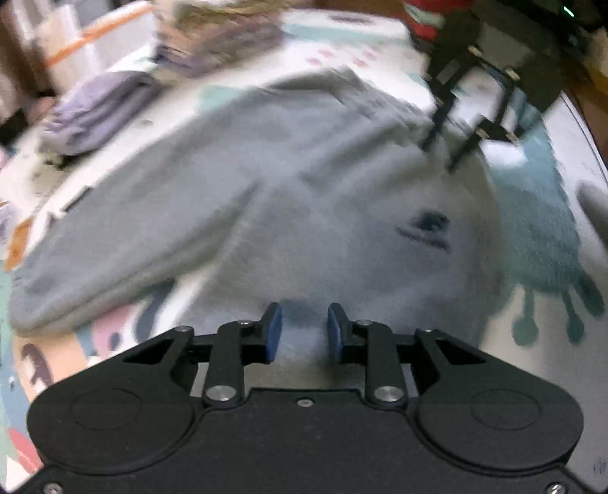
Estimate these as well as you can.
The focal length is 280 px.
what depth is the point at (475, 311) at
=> About 6.7 inches
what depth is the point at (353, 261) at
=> About 7.1 inches
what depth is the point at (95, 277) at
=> About 7.2 inches
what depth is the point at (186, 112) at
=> About 13.7 inches
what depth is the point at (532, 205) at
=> About 9.4 inches
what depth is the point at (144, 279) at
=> About 7.5 inches
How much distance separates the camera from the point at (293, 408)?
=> About 2.2 inches
